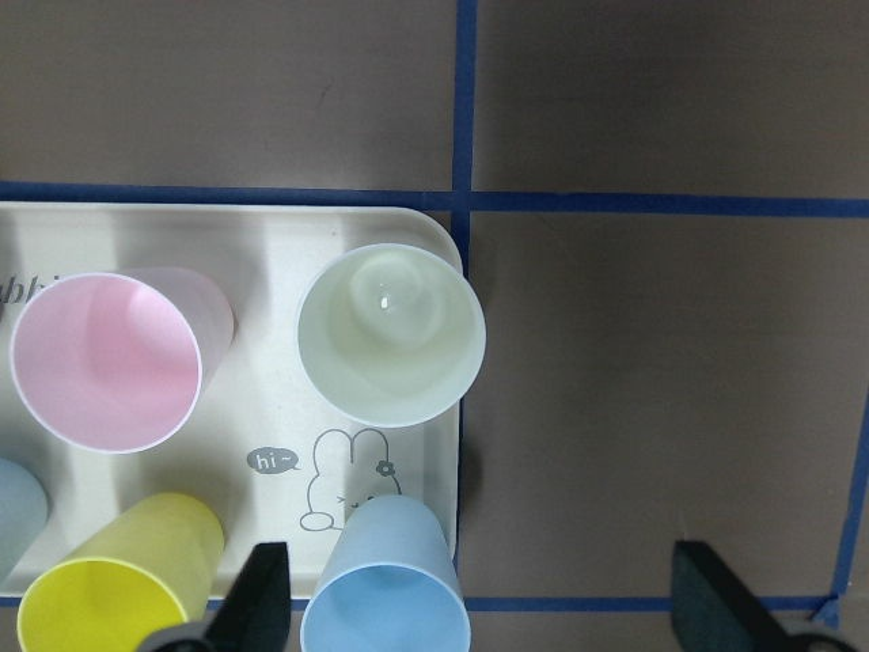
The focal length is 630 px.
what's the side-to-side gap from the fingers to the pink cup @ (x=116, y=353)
0.171 metres left
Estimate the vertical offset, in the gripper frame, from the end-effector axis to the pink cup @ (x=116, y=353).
0.028 metres up
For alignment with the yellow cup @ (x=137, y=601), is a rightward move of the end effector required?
No
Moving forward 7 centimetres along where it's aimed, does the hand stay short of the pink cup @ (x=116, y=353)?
Yes
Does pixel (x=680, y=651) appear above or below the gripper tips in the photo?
Below
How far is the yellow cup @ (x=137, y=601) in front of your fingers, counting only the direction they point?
0.160 metres
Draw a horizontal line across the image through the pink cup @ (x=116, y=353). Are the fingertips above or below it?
Below
